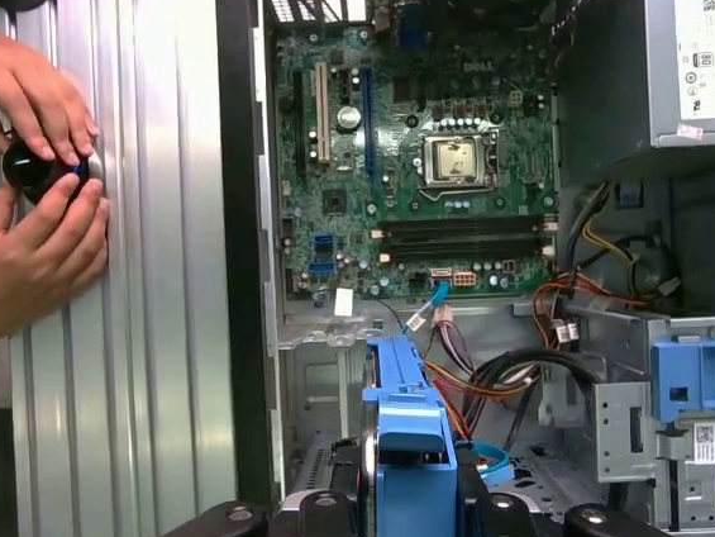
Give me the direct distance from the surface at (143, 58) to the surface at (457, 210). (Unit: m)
0.326 metres

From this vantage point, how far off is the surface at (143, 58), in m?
0.474 metres

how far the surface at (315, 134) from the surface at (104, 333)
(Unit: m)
0.273 metres

